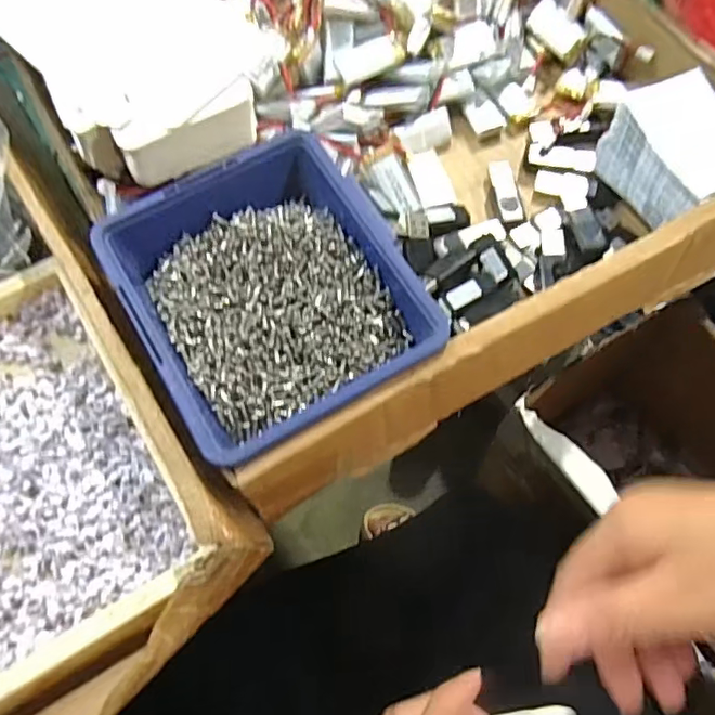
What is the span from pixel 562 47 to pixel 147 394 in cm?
34.1

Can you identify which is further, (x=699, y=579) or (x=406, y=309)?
(x=406, y=309)

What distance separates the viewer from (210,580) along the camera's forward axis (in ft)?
0.83

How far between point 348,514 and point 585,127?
2.637ft

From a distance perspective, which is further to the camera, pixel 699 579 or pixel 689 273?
pixel 689 273

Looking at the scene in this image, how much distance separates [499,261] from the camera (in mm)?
333

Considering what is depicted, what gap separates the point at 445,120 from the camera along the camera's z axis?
0.38 meters

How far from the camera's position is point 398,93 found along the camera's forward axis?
38.0cm

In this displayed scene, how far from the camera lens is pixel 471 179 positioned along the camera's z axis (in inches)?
15.11

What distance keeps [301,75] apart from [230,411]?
23.6cm

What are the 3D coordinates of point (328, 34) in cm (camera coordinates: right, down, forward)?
(-1.7, -19.9, 39.2)

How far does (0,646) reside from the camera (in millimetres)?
265

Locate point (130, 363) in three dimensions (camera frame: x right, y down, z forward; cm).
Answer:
(-10.3, 0.4, 28.1)

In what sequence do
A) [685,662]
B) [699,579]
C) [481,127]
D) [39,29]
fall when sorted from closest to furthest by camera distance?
1. [699,579]
2. [685,662]
3. [39,29]
4. [481,127]

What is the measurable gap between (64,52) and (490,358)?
26.9 centimetres

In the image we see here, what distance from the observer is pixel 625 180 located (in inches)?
13.75

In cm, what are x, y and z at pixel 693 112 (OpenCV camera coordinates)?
(19.7, -14.2, 35.9)

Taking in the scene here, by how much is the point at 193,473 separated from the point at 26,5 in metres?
0.27

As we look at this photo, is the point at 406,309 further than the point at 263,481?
Yes

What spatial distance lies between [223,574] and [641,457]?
853mm

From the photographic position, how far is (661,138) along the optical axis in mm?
376

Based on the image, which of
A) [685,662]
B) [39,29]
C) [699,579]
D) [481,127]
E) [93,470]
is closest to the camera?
[699,579]

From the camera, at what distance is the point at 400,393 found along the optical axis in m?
0.27
